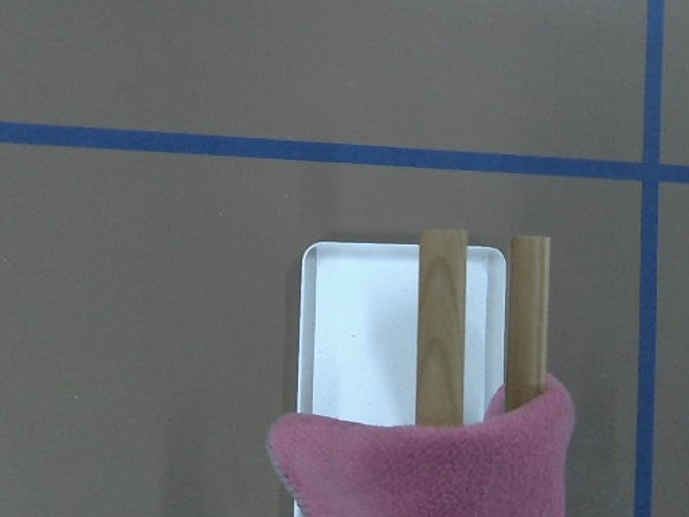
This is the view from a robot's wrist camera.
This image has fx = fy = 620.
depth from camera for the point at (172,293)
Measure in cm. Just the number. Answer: 31.4
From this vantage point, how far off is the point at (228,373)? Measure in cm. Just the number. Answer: 31.7
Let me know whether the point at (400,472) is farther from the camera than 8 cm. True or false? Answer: True.
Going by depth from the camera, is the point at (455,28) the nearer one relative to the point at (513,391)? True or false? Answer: False.
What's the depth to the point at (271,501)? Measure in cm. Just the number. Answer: 31.8
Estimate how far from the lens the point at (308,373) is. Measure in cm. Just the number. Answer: 32.0
